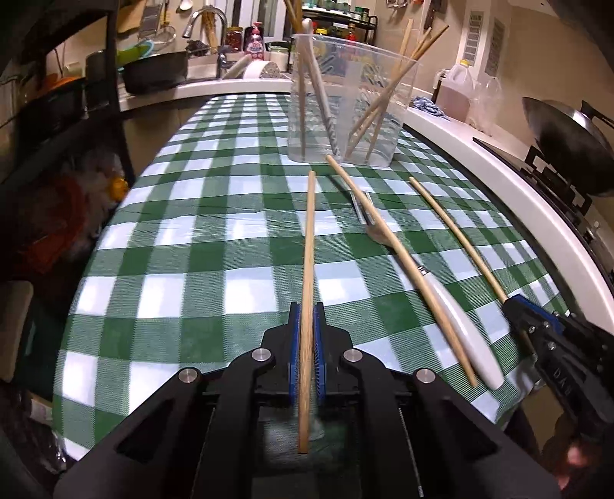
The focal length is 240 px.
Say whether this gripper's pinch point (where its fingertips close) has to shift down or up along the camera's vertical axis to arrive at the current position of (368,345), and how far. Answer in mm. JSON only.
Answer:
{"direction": "down", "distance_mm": 19}

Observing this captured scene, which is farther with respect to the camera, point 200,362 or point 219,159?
point 219,159

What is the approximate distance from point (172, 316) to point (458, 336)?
17.5 cm

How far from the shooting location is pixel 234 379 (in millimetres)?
64

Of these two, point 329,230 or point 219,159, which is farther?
point 219,159

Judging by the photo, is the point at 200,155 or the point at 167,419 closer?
the point at 167,419

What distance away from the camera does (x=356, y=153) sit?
276mm

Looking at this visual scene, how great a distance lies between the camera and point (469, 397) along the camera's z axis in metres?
0.096

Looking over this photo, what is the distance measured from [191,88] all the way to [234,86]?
5.25 inches

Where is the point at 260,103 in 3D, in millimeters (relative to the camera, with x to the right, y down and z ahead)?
(-120, -372, 510)

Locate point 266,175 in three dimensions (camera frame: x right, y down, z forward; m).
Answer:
(-0.043, -0.076, 0.234)

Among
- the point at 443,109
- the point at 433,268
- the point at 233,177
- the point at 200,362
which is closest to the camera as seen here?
the point at 200,362

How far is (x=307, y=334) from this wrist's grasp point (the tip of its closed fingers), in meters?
0.017

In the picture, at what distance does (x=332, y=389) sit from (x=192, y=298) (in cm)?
10.1

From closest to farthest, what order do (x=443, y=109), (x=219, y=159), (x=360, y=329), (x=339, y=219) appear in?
(x=360, y=329) < (x=339, y=219) < (x=219, y=159) < (x=443, y=109)

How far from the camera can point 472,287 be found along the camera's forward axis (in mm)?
159

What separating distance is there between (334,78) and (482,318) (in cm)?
26.6

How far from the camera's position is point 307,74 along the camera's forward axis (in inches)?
7.80

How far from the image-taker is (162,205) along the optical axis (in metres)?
0.184

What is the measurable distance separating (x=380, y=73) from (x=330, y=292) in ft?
0.790

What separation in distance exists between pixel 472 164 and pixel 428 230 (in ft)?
0.750

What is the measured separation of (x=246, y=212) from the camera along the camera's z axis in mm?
189

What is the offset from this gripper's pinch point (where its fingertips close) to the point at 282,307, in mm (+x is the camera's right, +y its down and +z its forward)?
(-14, -1, 2)

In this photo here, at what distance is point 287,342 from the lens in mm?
88

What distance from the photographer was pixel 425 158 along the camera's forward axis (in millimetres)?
355

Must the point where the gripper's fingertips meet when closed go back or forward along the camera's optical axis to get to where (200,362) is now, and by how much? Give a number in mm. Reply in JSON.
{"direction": "back", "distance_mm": 29}

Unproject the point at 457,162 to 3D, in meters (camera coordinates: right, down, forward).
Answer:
(0.274, -0.159, 0.347)
